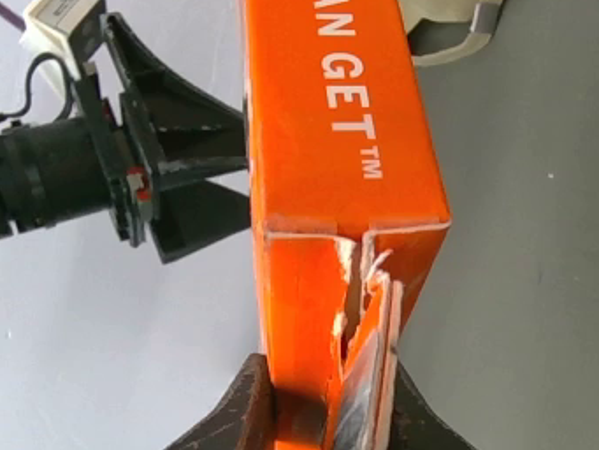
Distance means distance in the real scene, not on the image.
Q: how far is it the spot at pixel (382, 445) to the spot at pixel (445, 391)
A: Estimated: 39 centimeters.
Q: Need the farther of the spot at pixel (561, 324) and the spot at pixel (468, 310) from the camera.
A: the spot at pixel (468, 310)
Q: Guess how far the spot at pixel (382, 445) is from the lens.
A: Approximately 9 centimeters.
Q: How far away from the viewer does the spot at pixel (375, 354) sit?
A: The camera is 8 centimeters from the spot at pixel (375, 354).
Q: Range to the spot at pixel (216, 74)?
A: Looks like 73 centimeters.
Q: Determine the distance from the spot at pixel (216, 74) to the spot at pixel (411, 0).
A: It comes to 28 centimeters.
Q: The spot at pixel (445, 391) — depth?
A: Somewhere near 45 centimeters.
